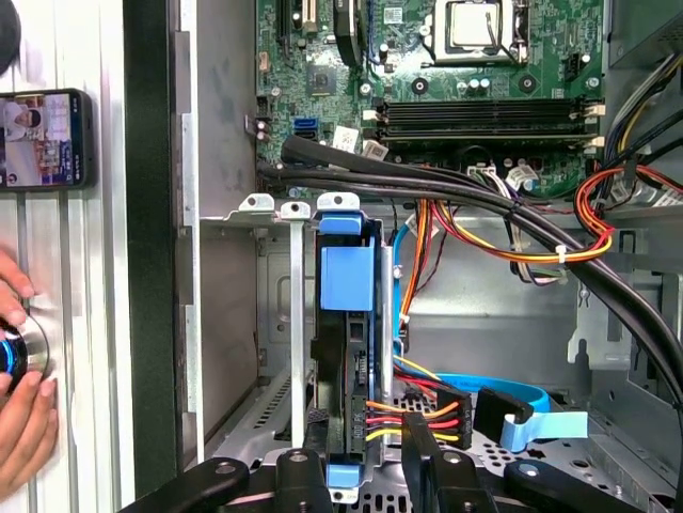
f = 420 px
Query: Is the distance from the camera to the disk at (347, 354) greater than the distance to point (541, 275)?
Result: No.
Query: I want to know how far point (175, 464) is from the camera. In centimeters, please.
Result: Roughly 16.9 cm.
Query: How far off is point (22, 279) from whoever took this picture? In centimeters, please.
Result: Roughly 35.9 cm.
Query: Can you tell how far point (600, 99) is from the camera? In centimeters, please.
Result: Roughly 27.9 cm.
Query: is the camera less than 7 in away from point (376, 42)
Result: No.
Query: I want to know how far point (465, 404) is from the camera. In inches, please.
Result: Roughly 7.1 in.
